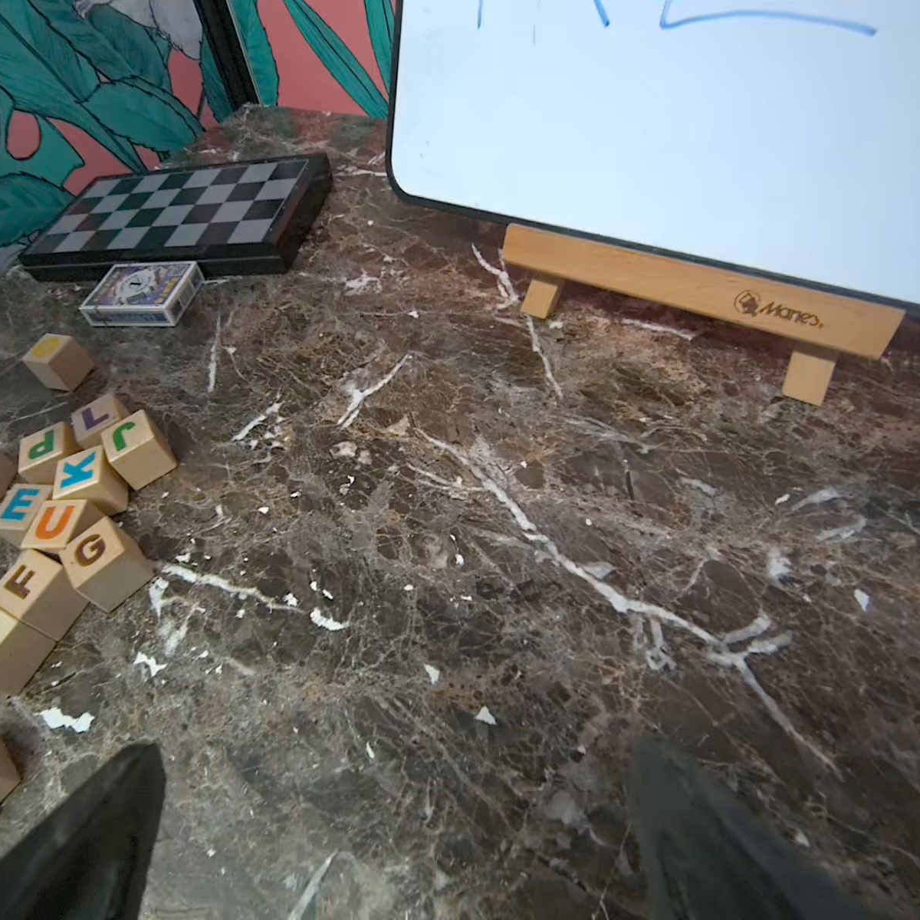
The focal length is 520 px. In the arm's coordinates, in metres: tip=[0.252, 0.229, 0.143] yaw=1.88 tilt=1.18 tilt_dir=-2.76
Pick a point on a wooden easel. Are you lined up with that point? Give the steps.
Wooden easel: at (832, 323)
Going straight down, the gripper lands at: (451, 860)
Gap right in the picture ~ 0.199 m
Gap up in the picture ~ 0.184 m
Picture right, in the arm's axes = (cos(yaw), sin(yaw)) = (cos(1.88), sin(1.88)) = (-0.304, 0.953)
Picture up, in the arm's axes = (-sin(yaw), cos(yaw)) = (-0.953, -0.304)
Move = gap right * picture right + gap up * picture up = 0.199 * (-0.304, 0.953) + 0.184 * (-0.953, -0.304) = (-0.236, 0.134) m
Target = tip + move = (0.252, 0.229) + (-0.236, 0.134) = (0.016, 0.363) m
Distance to move = sqrt((-0.236)**2 + 0.134**2) = 0.271 m
Lined up (within 0.02 m)? 0.271 >= 0.02, so no
